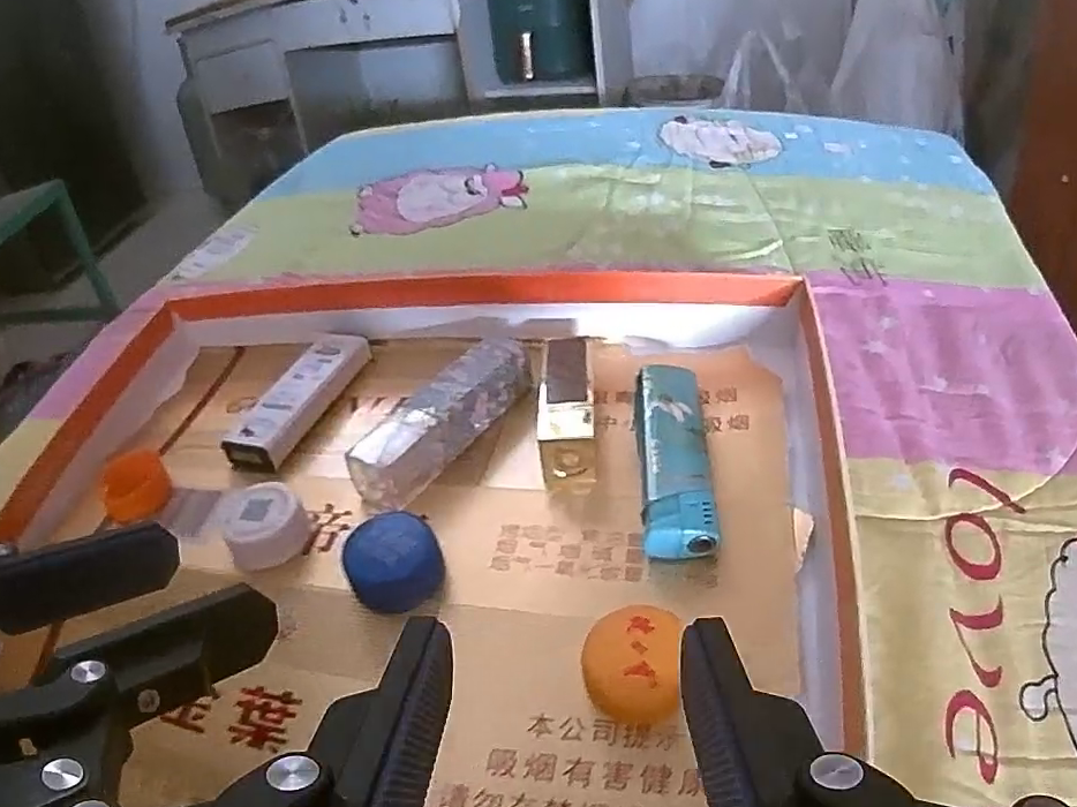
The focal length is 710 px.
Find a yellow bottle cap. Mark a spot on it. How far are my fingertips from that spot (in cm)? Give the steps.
Where the fingertips would meet: pixel (578, 648), depth ≈ 12.9 cm
Yellow bottle cap: pixel (631, 663), depth ≈ 17.0 cm
Ahead = object depth − fingertip depth = 17.0 − 12.9 = 4.1 cm
Right of the fingertips ≈ 1.3 cm
Down from the fingertips ≈ 1.6 cm
Straight-line distance = √(ahead² + right² + down²) = √(4.1² + 1.3² + 1.6²) = 4.6 cm
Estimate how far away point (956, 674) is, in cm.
17.0
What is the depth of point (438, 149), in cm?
50.8
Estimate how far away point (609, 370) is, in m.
0.271
